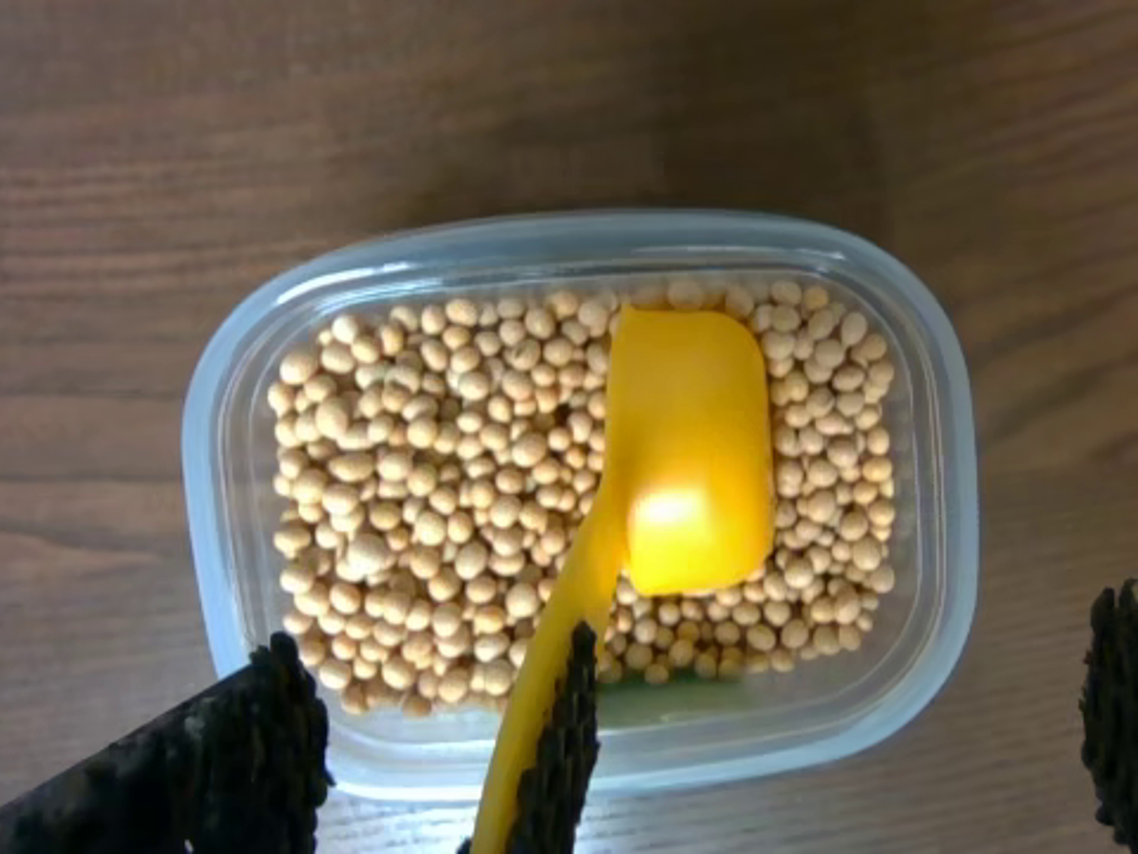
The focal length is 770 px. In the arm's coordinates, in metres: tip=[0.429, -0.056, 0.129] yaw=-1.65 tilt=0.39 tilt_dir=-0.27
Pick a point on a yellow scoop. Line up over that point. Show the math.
Yellow scoop: pixel (679, 518)
Where the gripper would land: (658, 578)
Gap right in the image ~ 0.004 m
Gap up in the image ~ 0.012 m
Image right, in the arm's axes = (cos(yaw), sin(yaw)) = (cos(-1.65), sin(-1.65)) = (-0.079, -0.997)
Image up, in the arm's axes = (-sin(yaw), cos(yaw)) = (0.997, -0.079)
Move = gap right * image right + gap up * image up = 0.004 * (-0.079, -0.997) + 0.012 * (0.997, -0.079) = (0.012, -0.005) m
New position = tip + move = (0.429, -0.056) + (0.012, -0.005) = (0.441, -0.061) m
Length of the move = sqrt(0.012**2 + (-0.005)**2) = 0.013 m
Lined up before moving (within 0.02 m)? 0.013 < 0.02, so yes
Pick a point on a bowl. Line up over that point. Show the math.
Bowl: pixel (695, 734)
Where the gripper would land: (658, 578)
Gap right in the image ~ 0.009 m
Gap up in the image ~ -0.037 m
Image right, in the arm's axes = (cos(yaw), sin(yaw)) = (cos(-1.65), sin(-1.65)) = (-0.079, -0.997)
Image up, in the arm's axes = (-sin(yaw), cos(yaw)) = (0.997, -0.079)
Move = gap right * image right + gap up * image up = 0.009 * (-0.079, -0.997) + (-0.037) * (0.997, -0.079) = (-0.038, -0.006) m
New position = tip + move = (0.429, -0.056) + (-0.038, -0.006) = (0.391, -0.062) m
Length of the move = sqrt((-0.038)**2 + (-0.006)**2) = 0.038 m
Lined up before moving (within 0.02 m)? 0.038 >= 0.02, so no
